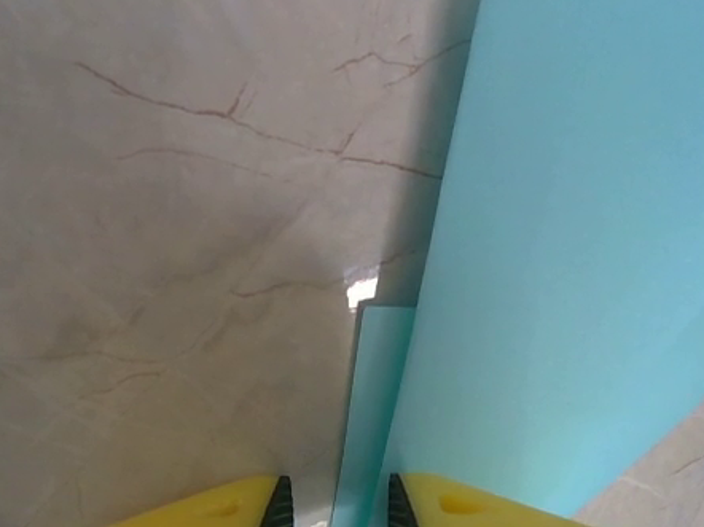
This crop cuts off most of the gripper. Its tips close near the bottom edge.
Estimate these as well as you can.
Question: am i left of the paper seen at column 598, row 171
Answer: Yes

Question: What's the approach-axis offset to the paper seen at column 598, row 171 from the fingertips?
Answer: 1.9 centimeters

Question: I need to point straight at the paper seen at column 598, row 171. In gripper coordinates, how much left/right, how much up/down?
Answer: Right by 3.7 centimeters, up by 4.5 centimeters

